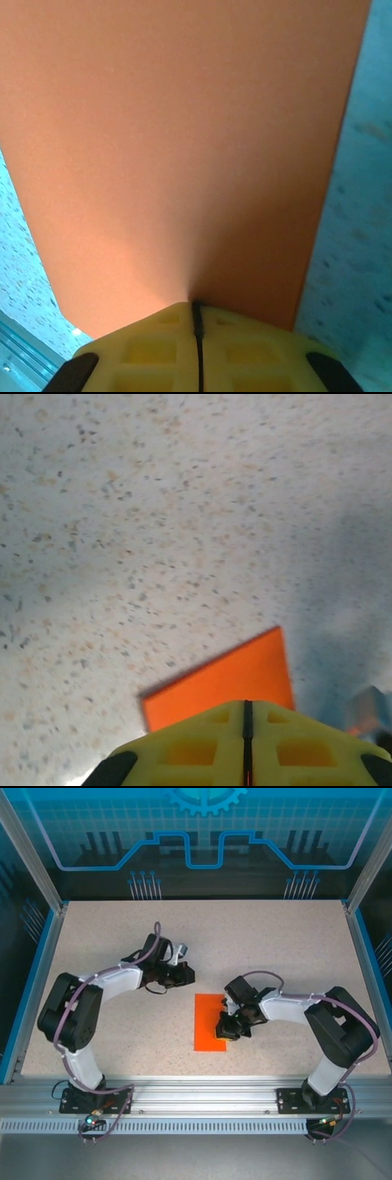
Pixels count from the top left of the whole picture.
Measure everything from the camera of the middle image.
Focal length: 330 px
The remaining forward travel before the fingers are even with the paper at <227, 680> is 2.9 inches.
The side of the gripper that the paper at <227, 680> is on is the left.
